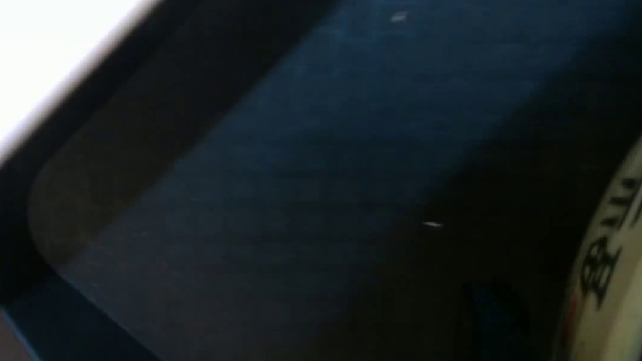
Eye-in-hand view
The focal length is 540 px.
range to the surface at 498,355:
9 cm
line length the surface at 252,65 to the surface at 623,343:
10 cm
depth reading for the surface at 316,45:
14 cm
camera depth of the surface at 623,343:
8 cm
